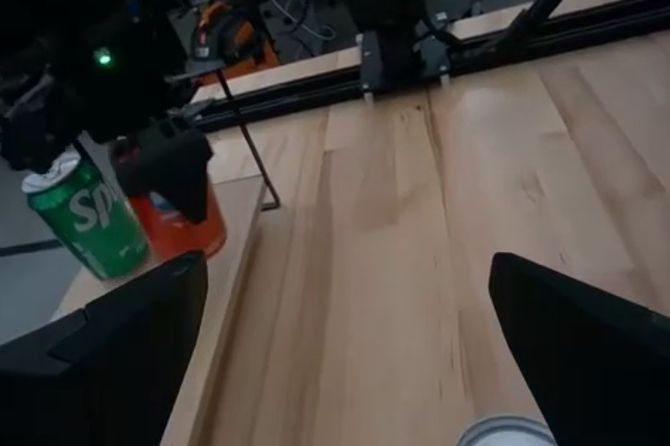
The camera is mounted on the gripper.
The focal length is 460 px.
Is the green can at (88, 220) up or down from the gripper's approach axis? The gripper should go down.
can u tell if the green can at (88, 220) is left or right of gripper For the green can at (88, 220), it's left.
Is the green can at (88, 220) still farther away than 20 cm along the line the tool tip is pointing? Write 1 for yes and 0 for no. 1
